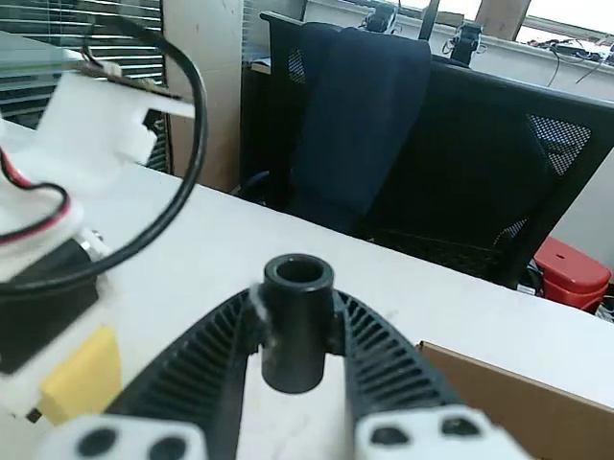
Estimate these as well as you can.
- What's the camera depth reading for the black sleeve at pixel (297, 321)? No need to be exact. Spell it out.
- One hundred eighteen millimetres
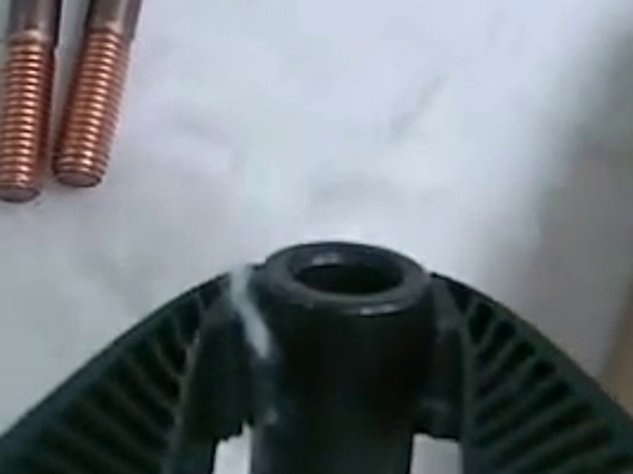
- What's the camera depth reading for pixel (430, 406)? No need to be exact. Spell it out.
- One hundred twenty-five millimetres
